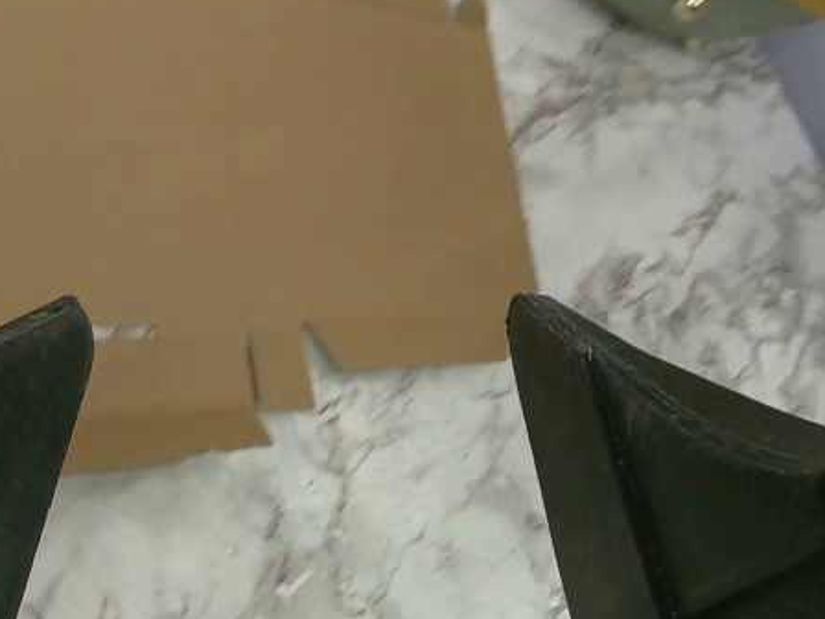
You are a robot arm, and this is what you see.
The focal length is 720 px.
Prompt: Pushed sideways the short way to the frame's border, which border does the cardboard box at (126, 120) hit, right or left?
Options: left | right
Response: left

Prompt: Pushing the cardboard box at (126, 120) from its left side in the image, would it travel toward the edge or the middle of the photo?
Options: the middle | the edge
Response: the middle

